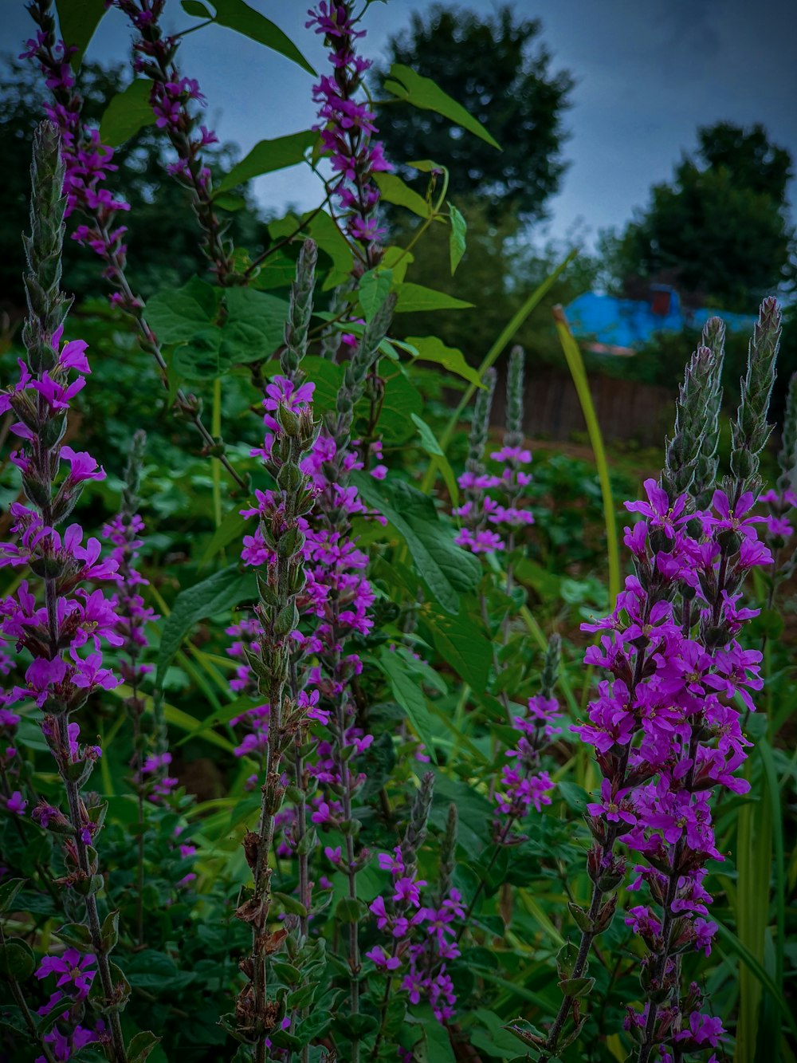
**Would you say the magenta flower cluster at (x=671, y=730) is wider than 4 centimeters? (Y/N)**
Y

**What is the maximum extent of the magenta flower cluster at (x=671, y=730)?**
Roughly 32.5 centimeters

**Tell me the width of the purple loosestrife plant at (x=320, y=605) in the real world.**
Roughly 8.5 centimeters

**Seen from the camera, which is farther off, the purple loosestrife plant at (x=320, y=605) or the curved grass stalk at (x=596, y=446)?**
The curved grass stalk

